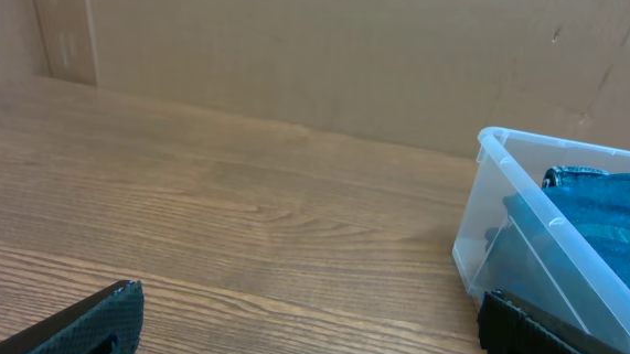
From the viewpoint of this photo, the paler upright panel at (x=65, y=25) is 590mm away.
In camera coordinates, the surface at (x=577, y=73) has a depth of 548mm.
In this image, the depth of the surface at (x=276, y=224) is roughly 384mm.
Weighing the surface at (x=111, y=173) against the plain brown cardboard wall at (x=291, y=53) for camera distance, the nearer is the surface at (x=111, y=173).
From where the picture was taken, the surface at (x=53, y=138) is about 463mm away.
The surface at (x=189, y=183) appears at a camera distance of 423mm.
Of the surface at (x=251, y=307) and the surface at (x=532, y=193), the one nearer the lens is the surface at (x=532, y=193).
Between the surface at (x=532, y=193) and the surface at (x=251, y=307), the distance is 227mm.
